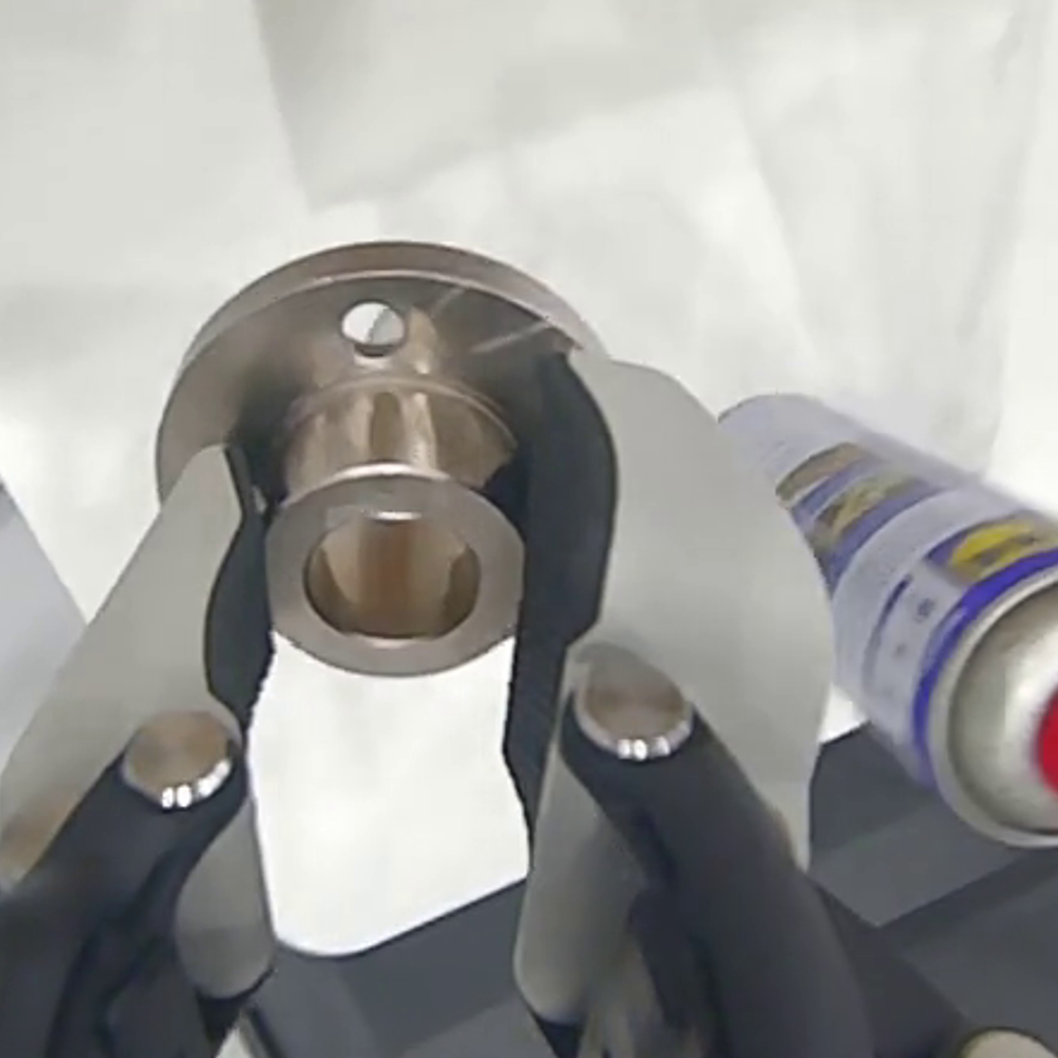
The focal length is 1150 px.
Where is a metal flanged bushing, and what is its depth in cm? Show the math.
Position in the image: (367, 381)
Edges: (302, 650), (416, 244)
Span in pixels = sqrt((416 - 302)^2 + (650 - 244)^2) = 422 px
Physical span: about 4.6 cm
Distance from the camera = focal length * physical span / span in pixels = 1150 * 4.6 / 422 = 12.5 cm
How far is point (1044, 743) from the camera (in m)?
0.215
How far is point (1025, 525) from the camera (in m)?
0.237
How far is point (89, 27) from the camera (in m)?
0.321
